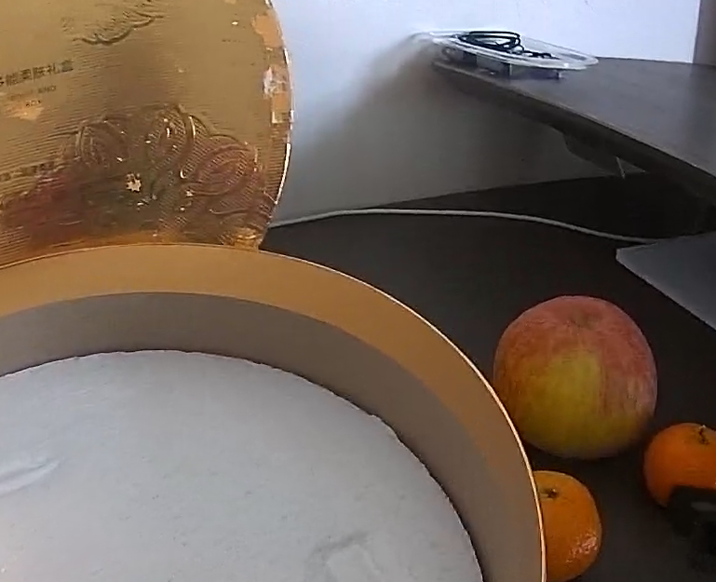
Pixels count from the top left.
Input: Along the viewing direction, how far away is pixel x=191, y=322?
Output: 37.0 cm
Input: What's the depth to pixel x=671, y=498?
Output: 29.1 cm
Input: Could you estimate how far pixel x=590, y=483 is from the camera?
Output: 31.0 cm
